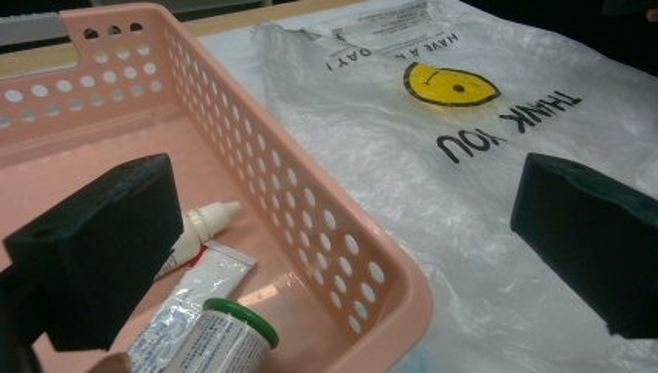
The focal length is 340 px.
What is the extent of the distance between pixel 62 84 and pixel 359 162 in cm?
23.4

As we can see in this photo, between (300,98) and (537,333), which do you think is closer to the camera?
(537,333)

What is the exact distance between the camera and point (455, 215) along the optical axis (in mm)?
244

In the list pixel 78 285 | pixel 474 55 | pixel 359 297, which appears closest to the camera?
pixel 78 285

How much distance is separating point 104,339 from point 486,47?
0.493 meters

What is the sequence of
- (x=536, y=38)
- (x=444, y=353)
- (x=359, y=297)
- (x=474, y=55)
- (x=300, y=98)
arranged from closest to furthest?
(x=359, y=297)
(x=444, y=353)
(x=300, y=98)
(x=474, y=55)
(x=536, y=38)

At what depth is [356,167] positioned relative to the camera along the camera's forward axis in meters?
0.271

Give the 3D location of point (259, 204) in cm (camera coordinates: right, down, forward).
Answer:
(-4.4, 1.1, 21.2)

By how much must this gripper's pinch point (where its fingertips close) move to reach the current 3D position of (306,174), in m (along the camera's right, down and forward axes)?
(-0.015, -0.001, 0.041)

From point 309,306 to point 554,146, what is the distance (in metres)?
0.267

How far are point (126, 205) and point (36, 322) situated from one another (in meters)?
0.022

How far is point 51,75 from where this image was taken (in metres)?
0.238

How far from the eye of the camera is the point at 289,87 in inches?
13.26

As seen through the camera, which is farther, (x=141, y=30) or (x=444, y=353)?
(x=141, y=30)

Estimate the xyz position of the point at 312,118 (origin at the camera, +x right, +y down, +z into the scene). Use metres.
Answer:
(-0.015, -0.062, 0.308)

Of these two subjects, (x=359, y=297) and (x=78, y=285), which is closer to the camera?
(x=78, y=285)

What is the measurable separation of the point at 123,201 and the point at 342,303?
12.3 centimetres

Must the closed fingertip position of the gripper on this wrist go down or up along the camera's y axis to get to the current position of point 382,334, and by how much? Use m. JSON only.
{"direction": "down", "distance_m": 0.049}

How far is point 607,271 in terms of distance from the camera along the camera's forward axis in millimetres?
62

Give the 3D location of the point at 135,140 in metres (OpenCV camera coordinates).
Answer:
(-0.155, -0.037, 0.268)

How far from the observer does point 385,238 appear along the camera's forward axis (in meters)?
0.124

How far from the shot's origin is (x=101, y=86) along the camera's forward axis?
0.855 feet

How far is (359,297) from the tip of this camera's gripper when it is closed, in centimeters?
6.7

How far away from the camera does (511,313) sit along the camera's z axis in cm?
19.6

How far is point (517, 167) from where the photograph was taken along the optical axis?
11.06 inches

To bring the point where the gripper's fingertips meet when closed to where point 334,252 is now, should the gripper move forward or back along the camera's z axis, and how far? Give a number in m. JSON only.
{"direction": "forward", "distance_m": 0.044}

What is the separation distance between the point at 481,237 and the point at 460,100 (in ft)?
0.554
